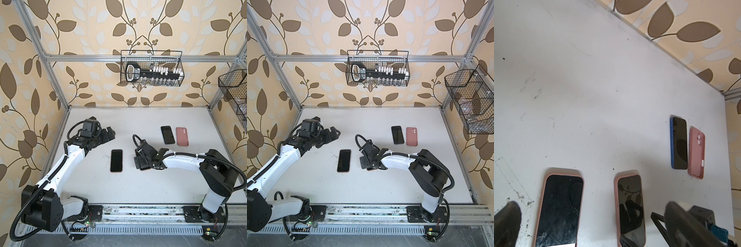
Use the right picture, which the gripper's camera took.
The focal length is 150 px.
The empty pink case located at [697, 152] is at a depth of 552 millimeters.
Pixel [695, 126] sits 578 millimeters from the camera.
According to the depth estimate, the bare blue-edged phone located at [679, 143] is 488 millimeters from the camera.
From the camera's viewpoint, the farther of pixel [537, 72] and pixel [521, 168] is pixel [537, 72].
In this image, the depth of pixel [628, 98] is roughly 394 millimeters.
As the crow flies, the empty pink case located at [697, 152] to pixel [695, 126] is 86 millimeters.
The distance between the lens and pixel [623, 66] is 401 millimeters.
